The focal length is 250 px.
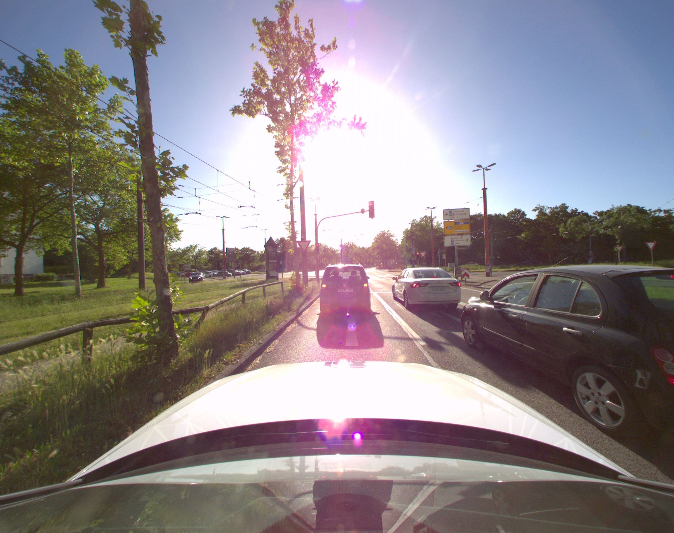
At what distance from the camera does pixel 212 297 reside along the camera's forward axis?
13279mm

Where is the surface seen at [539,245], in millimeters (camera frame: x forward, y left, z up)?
(61437, -48314, 4650)

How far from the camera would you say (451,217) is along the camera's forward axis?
22.1m

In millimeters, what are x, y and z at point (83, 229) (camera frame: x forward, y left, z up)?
(27813, 28433, 3840)

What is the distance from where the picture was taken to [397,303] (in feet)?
33.8

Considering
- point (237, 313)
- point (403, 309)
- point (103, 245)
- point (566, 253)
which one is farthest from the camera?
point (566, 253)

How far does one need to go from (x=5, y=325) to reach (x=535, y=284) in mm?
12989

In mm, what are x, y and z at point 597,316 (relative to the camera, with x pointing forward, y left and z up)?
(2395, -2426, -480)

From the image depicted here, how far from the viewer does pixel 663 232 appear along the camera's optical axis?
2027 inches

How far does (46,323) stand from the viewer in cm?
689

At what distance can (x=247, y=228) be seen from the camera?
74.0 ft

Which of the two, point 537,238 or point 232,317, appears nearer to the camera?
point 232,317

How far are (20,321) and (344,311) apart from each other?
402 inches

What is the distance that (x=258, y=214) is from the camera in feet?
72.1

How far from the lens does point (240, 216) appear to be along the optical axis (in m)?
22.8

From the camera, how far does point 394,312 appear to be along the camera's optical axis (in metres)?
8.22

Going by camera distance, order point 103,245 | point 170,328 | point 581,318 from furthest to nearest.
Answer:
point 103,245, point 170,328, point 581,318

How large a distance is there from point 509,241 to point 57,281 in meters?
84.3

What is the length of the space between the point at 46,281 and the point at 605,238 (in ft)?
333

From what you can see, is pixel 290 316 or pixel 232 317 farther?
pixel 290 316

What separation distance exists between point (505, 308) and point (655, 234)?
7653 centimetres

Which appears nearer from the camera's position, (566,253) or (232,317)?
(232,317)

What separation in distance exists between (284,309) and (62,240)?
37140mm
